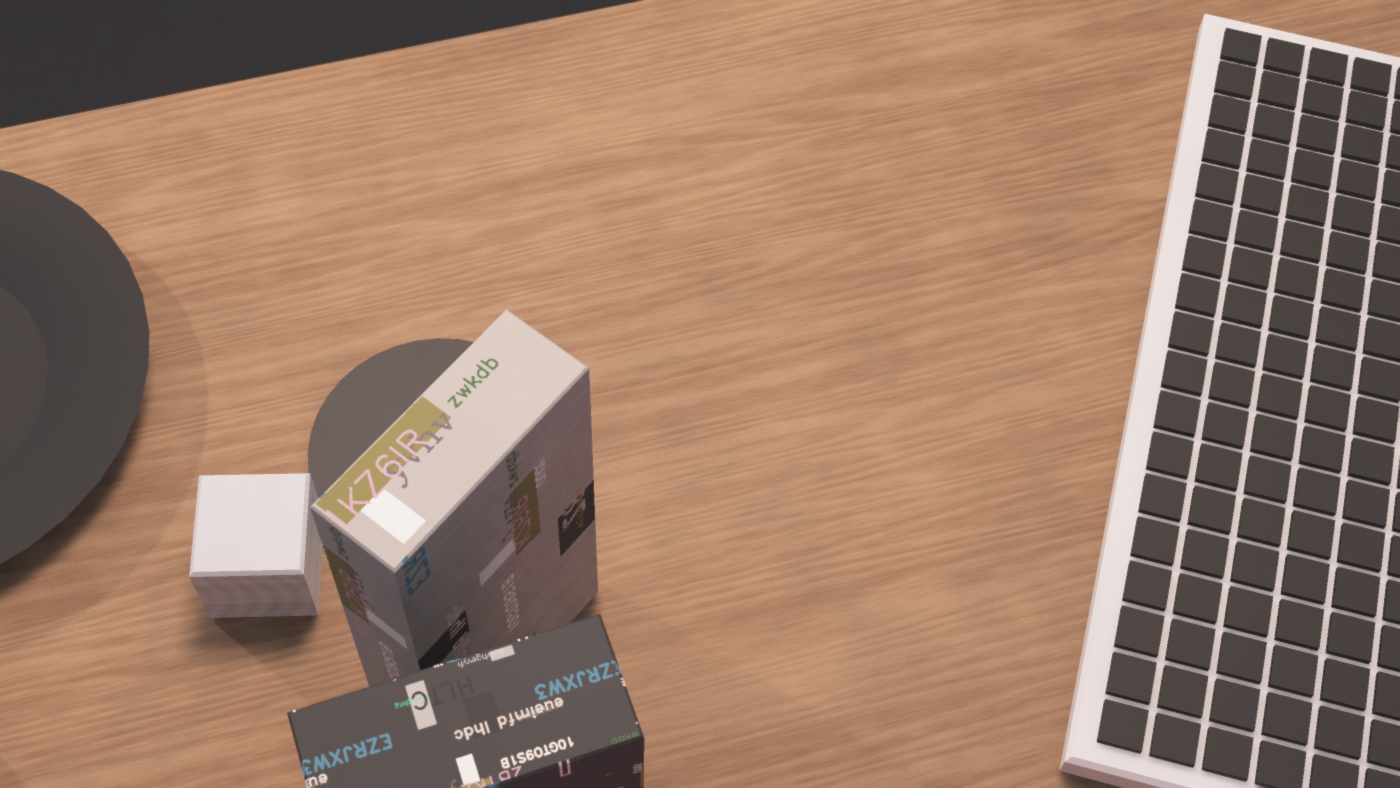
Is the spot at pixel 1347,84 at less than 81 inches from the camera? Yes or no? yes
Say the depth of the box at 469,509. (in inches) Reply in plain English. Maybe 22.9 inches.
What is the distance between the camera and the block at 256,546, in inches? Reply in plain English. Maybe 27.8 inches.
At what distance from the camera does the spot at pixel 595,441 appear, in inches? Reply in plain English. Approximately 30.5 inches.
Tell me if the spot at pixel 403,485 is farther away than the spot at pixel 652,590. Yes or no? no
Camera distance of the keyboard at 1260,443, in inches? Reply in plain English. I'd say 30.1 inches.
Which sits closer to the camera, the spot at pixel 38,116 or the spot at pixel 553,625, in this frame? Reply in plain English. I'd say the spot at pixel 553,625.
The spot at pixel 1182,625 — depth, in inches? Reply in plain English. Around 28.6 inches.
